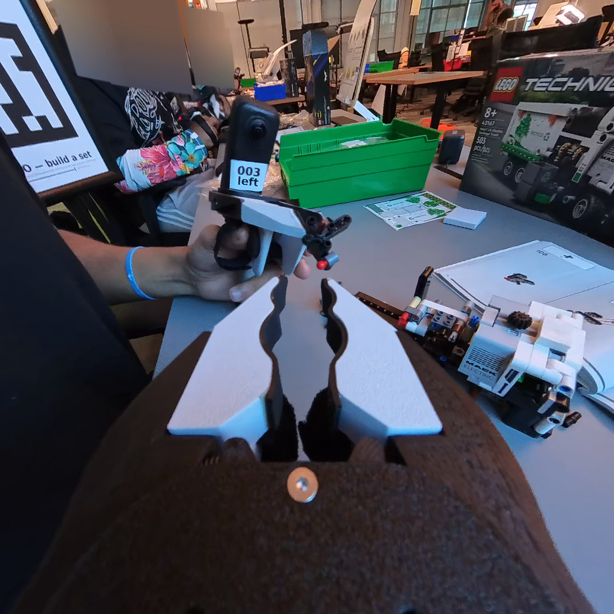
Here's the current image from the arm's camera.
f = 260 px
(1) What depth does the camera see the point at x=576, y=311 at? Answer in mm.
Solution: 247 mm
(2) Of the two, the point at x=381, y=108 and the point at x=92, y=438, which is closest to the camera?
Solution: The point at x=92, y=438
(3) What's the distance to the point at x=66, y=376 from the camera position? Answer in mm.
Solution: 191 mm
